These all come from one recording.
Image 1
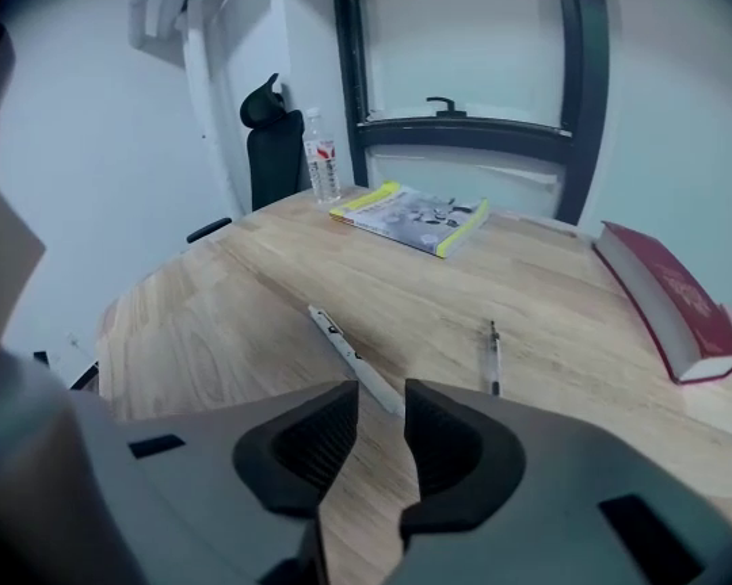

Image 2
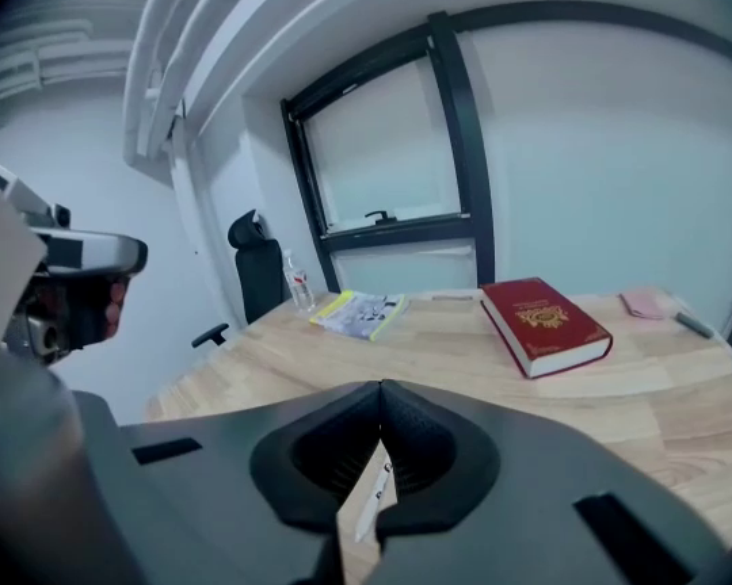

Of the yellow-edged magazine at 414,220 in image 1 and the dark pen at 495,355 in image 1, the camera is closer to the dark pen.
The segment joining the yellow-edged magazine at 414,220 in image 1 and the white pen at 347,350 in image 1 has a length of 250 mm.
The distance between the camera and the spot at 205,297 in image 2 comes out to 1259 mm.
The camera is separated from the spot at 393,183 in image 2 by 900 mm.
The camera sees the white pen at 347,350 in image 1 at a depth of 172 mm.
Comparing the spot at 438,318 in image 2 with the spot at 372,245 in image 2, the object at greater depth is the spot at 372,245 in image 2.
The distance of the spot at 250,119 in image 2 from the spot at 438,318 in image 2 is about 1279 mm.
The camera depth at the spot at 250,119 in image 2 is 784 mm.
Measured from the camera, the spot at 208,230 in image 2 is 1228 mm away.
